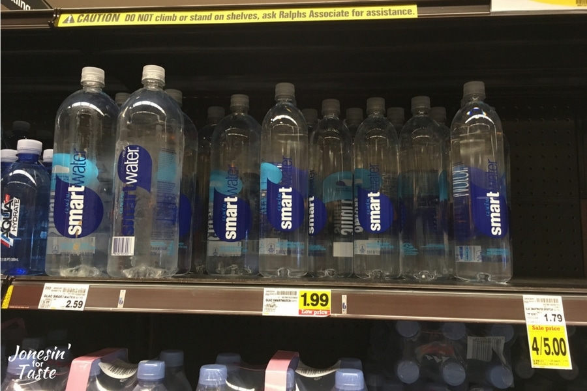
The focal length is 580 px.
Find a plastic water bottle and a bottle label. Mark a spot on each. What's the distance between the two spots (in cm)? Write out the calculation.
Plastic water bottle: at (147, 182), depth: about 85.7 cm
Bottle label: at (76, 195), depth: about 86.2 cm
Gap in the image plane: about 10.8 cm
Depth gap = 86.2 - 85.7 = 0.5 cm
Total distance = sqrt(gap in the image plane^2 + depth gap^2) = sqrt(10.8^2 + 0.5^2) = 10.8 cm
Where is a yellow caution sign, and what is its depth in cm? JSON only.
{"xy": [235, 15], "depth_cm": 81.8}
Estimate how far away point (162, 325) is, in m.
1.112
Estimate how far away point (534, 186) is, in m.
1.044
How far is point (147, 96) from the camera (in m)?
0.948
